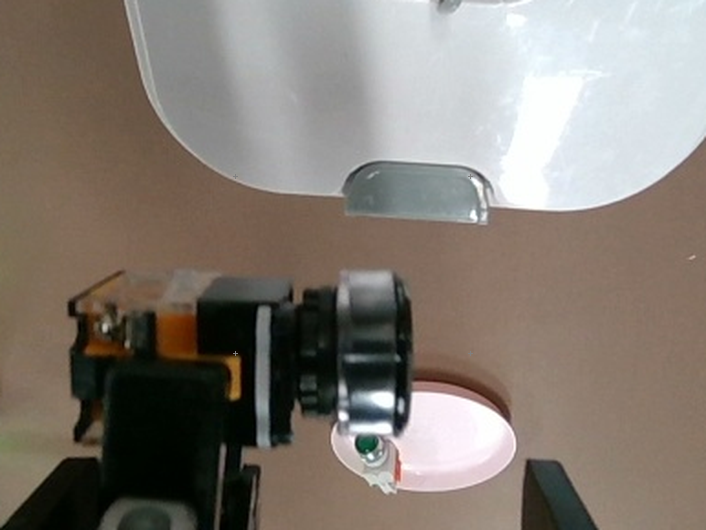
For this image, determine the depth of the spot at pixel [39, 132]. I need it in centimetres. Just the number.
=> 49.3
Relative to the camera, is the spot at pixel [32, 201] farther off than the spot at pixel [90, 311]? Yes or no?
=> yes
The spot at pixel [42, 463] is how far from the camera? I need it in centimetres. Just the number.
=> 84.1
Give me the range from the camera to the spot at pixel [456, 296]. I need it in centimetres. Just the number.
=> 58.2
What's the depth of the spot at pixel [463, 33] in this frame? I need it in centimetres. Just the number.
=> 26.0
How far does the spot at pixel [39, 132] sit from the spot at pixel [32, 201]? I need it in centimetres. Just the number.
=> 7.1
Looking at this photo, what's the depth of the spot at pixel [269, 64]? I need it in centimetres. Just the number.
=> 27.4
